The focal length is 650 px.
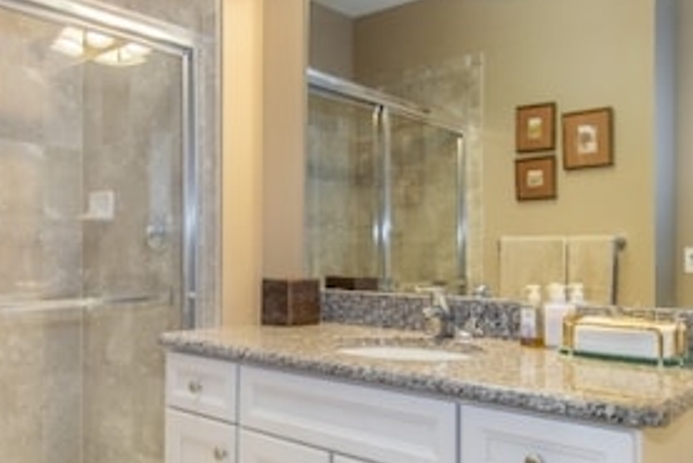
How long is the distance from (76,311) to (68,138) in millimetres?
729

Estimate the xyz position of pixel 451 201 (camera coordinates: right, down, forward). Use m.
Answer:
(0.30, -0.09, 1.89)

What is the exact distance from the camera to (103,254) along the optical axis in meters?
2.66

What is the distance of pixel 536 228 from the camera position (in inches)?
66.6

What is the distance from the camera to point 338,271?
7.02ft

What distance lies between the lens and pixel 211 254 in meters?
2.23

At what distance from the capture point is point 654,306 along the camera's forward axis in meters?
1.48

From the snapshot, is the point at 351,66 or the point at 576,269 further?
the point at 351,66

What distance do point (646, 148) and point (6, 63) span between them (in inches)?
88.1

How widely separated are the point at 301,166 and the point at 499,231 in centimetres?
75

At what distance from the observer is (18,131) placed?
2.57m

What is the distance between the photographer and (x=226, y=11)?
7.38 ft

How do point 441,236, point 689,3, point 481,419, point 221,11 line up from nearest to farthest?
point 481,419
point 689,3
point 441,236
point 221,11

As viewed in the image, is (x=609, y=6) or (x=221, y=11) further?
(x=221, y=11)

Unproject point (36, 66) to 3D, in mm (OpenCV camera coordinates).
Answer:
(-1228, -652, 2573)

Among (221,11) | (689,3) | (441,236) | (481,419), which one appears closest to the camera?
(481,419)

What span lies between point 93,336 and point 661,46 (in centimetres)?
234

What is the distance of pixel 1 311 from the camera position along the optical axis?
7.22 ft

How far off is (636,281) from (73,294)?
2.19 m

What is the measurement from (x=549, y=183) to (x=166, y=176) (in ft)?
4.62

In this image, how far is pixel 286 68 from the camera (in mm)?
2258

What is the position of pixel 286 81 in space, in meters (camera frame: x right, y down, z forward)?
(-0.21, -0.52, 2.26)

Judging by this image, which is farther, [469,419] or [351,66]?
[351,66]
